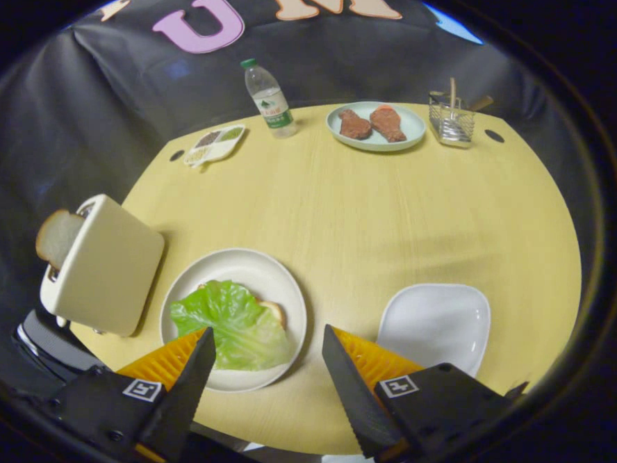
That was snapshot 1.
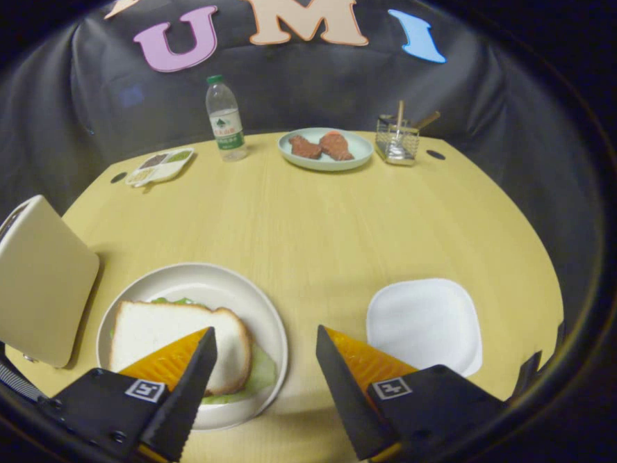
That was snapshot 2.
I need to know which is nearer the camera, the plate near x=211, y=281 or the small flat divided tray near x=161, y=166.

the plate

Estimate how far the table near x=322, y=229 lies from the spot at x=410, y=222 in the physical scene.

0.142m

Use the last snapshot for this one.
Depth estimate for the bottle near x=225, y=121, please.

0.400m

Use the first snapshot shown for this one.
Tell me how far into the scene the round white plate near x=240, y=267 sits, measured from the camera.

0.301m

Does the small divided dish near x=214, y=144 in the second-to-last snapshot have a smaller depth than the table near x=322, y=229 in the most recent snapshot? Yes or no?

no

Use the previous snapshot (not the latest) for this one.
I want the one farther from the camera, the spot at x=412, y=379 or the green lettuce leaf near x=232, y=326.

the green lettuce leaf near x=232, y=326

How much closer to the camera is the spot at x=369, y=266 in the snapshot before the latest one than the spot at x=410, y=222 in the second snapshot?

0.055m

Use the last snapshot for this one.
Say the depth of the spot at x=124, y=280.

0.238m

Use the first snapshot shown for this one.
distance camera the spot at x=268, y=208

0.370m

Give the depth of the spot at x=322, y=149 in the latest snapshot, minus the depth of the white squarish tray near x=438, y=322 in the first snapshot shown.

0.269m

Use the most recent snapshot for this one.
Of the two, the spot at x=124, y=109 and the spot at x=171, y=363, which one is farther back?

the spot at x=124, y=109

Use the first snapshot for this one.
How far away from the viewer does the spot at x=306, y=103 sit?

0.663m

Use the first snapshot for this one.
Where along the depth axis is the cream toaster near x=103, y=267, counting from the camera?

0.226m

